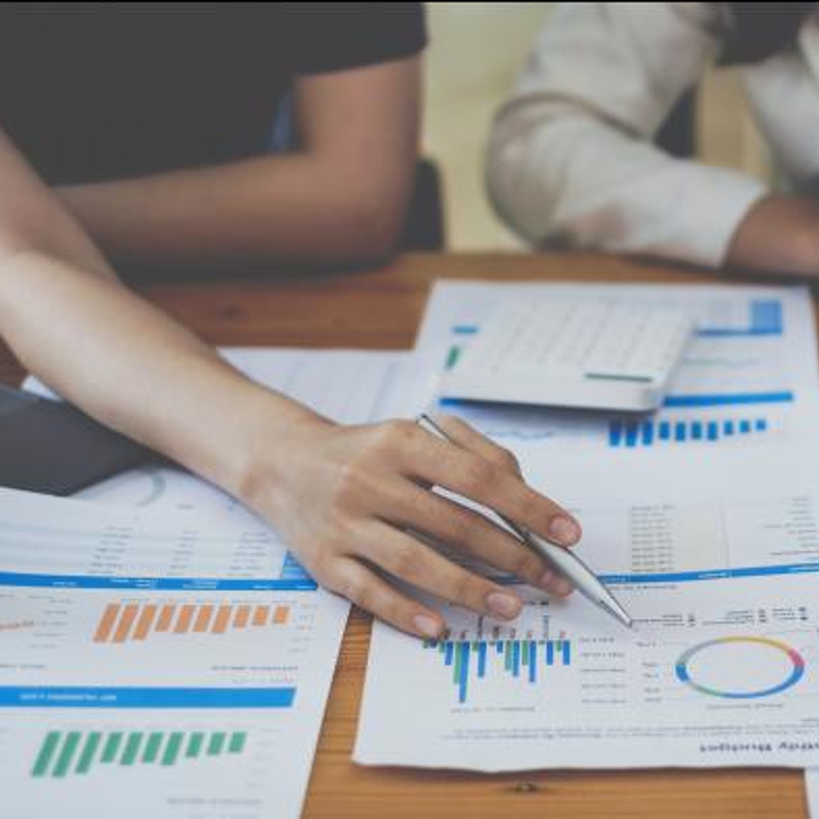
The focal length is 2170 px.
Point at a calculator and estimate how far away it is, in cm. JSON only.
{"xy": [572, 356], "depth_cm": 105.2}
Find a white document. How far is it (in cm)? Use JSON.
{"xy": [687, 639], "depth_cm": 86.4}
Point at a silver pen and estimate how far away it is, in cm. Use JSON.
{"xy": [553, 553], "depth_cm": 88.3}
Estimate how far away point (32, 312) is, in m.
1.02
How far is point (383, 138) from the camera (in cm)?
123.0
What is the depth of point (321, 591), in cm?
89.9
